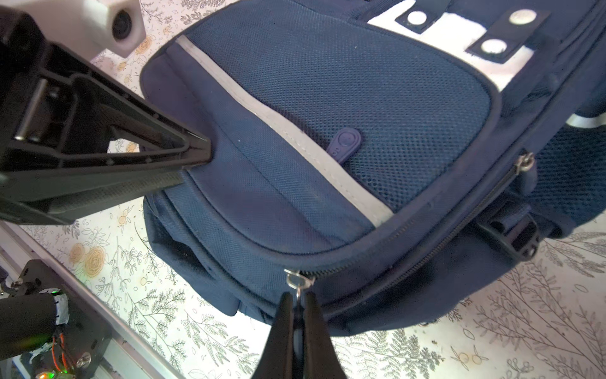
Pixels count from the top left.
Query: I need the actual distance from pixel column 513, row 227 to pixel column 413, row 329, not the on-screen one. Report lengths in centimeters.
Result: 11.6 cm.
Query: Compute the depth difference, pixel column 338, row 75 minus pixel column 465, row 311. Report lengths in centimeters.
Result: -4.9 cm.
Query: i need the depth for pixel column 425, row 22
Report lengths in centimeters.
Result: 14.1 cm.
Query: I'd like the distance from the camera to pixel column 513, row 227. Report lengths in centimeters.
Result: 12.8 cm.
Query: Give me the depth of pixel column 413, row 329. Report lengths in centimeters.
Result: 18.7 cm.
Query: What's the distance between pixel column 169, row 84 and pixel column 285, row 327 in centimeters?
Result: 17.9 cm.
